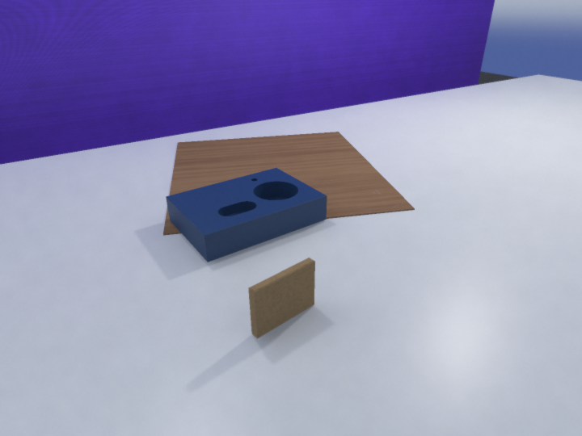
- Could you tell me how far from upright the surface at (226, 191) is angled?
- 90 deg
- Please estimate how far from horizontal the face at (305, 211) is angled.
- 90 deg
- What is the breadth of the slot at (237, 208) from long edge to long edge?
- 2.1 centimeters
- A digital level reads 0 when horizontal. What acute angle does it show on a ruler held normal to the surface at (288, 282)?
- 0 deg
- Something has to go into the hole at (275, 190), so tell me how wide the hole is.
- 4.5 centimeters
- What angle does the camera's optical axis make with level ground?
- 29 deg
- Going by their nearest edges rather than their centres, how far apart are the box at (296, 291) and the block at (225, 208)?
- 8.8 centimeters
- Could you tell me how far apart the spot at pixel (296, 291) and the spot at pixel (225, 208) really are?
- 13.4 centimeters
